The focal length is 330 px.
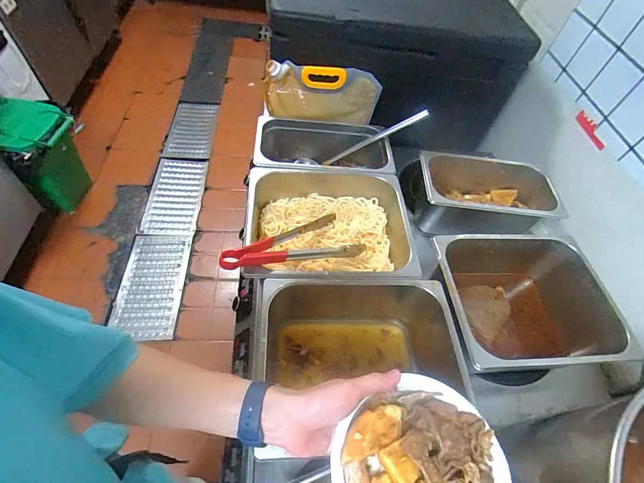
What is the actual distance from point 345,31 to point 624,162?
68.7 centimetres

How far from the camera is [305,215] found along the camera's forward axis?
0.748m

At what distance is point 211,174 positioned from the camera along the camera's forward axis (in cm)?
220.8

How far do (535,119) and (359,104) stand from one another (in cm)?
52.0

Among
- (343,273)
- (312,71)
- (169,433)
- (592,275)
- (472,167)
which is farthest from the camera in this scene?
(169,433)

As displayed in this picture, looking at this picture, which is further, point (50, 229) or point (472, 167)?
point (50, 229)

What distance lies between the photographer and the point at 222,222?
197.2cm

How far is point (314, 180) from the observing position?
0.772m

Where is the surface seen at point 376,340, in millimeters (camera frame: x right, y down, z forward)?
(112, 205, 685)

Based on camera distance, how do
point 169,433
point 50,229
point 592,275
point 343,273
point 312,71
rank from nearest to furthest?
point 343,273 → point 592,275 → point 312,71 → point 169,433 → point 50,229

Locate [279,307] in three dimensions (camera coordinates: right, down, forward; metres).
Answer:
(-0.084, 0.130, 0.654)

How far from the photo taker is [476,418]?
1.140 feet

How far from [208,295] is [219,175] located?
91.0 centimetres

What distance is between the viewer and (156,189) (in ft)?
6.733

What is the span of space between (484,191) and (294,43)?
62.7 cm

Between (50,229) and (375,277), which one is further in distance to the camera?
(50,229)

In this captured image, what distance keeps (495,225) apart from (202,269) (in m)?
1.425

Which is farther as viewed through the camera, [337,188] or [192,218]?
[192,218]

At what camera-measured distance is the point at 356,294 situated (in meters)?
0.691

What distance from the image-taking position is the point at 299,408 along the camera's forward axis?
320 millimetres

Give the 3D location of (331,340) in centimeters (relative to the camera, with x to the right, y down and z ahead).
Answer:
(2.0, 20.0, 67.3)

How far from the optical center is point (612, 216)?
0.731m

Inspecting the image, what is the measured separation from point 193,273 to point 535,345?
5.007 ft
